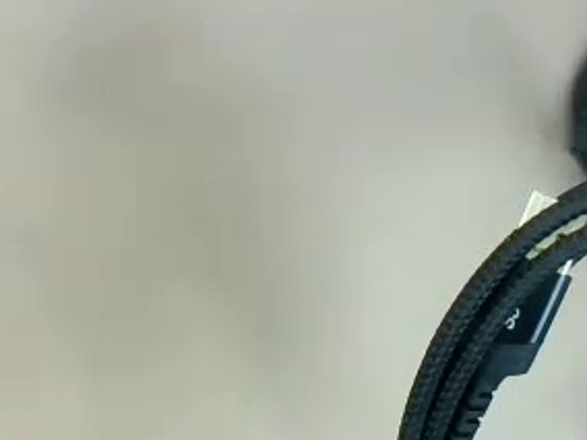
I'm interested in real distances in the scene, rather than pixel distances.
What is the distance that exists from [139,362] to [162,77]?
0.416 ft

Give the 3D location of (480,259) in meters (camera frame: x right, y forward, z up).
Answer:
(0.084, 0.329, -0.017)

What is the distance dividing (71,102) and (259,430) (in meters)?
0.171

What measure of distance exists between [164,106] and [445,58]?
0.412 feet

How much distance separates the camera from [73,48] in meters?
0.326

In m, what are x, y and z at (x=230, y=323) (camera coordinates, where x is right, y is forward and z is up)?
(-0.028, 0.330, -0.045)

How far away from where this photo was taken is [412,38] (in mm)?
326

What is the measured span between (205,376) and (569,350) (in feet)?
0.558

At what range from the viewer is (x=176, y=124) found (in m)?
0.327

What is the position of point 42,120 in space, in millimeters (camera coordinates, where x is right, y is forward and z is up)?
(-114, 326, 47)

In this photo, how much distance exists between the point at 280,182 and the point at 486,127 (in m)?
0.095

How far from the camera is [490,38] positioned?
326 mm

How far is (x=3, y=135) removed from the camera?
32.6 centimetres

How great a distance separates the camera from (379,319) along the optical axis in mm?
330

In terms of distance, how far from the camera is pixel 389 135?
12.89 inches

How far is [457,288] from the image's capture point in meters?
0.329

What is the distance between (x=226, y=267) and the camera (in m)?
0.329

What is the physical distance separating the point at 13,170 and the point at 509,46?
23.1 cm
